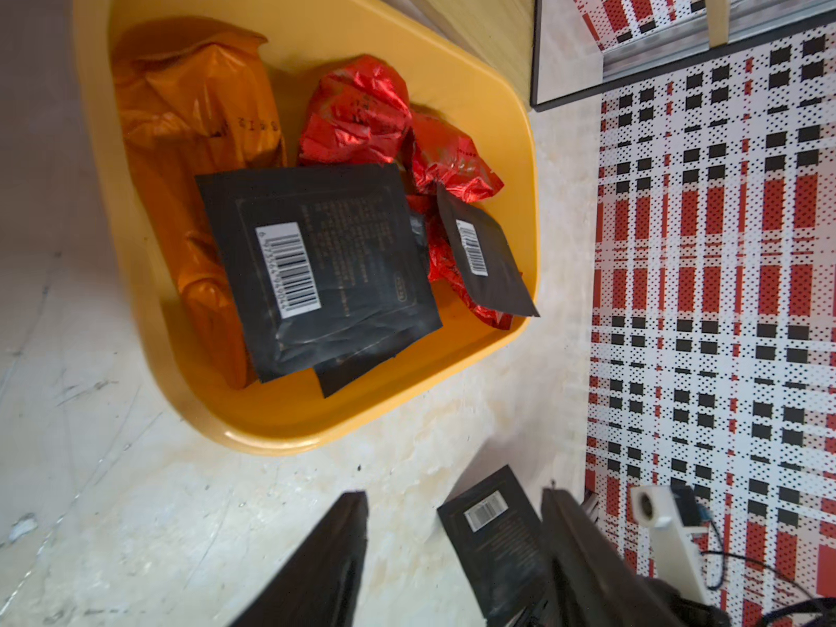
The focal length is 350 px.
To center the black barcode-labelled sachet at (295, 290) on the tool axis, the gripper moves 66 mm to the left and 28 mm up.
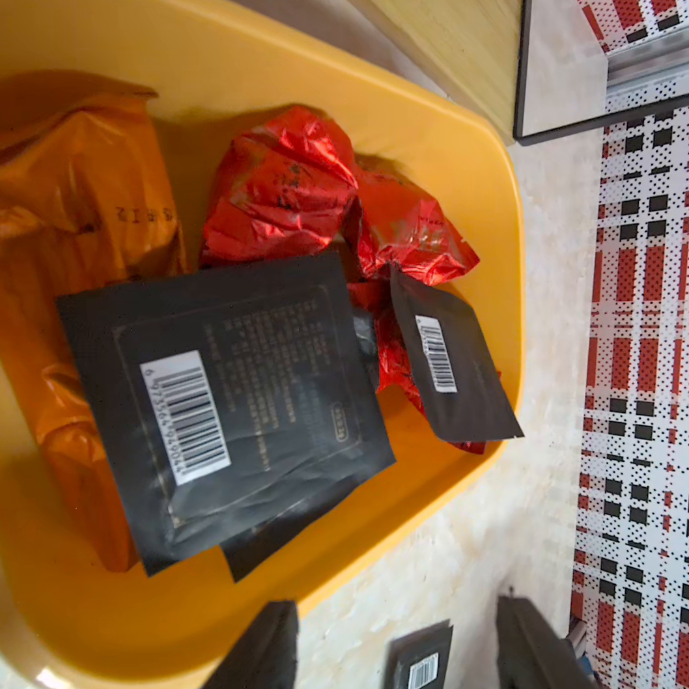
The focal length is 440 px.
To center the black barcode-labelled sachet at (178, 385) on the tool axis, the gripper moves 65 mm to the left and 26 mm up.
